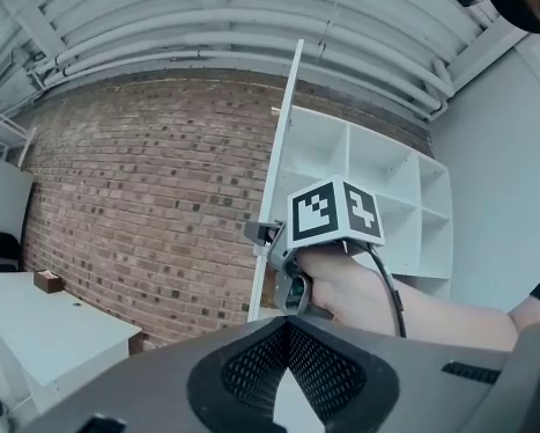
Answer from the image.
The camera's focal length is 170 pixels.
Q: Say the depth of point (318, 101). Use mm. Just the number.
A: 1121
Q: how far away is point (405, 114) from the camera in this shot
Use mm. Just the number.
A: 1212
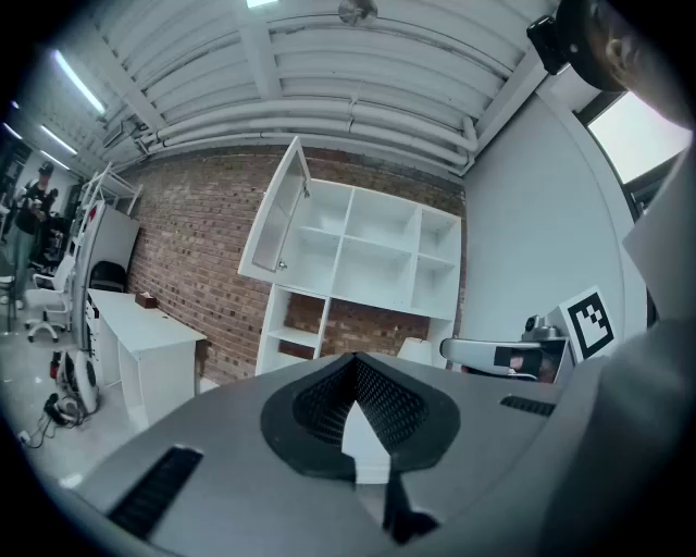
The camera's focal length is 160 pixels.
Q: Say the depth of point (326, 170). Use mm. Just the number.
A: 1251
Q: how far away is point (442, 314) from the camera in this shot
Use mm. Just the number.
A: 853
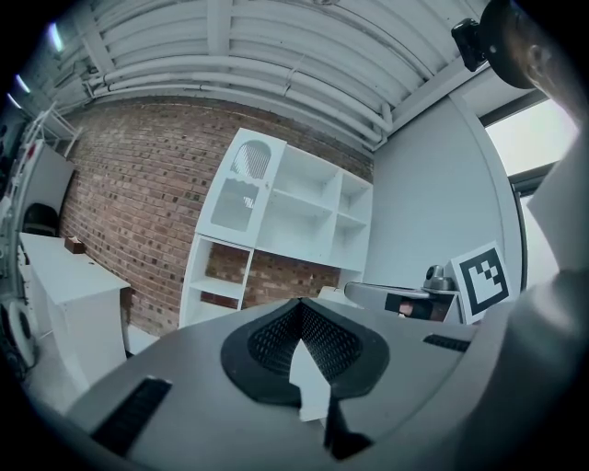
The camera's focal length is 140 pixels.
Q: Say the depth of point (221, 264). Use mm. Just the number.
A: 866
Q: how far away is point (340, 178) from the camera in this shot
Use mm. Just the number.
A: 865
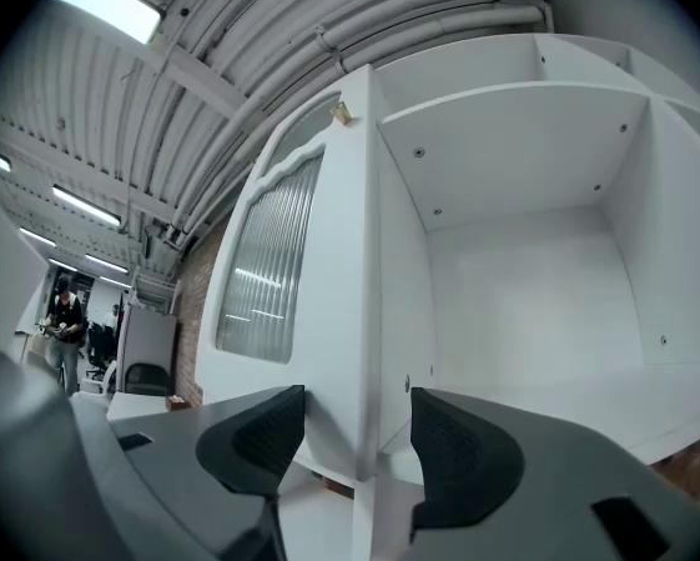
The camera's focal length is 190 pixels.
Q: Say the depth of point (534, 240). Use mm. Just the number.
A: 235
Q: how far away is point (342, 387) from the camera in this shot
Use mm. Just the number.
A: 94
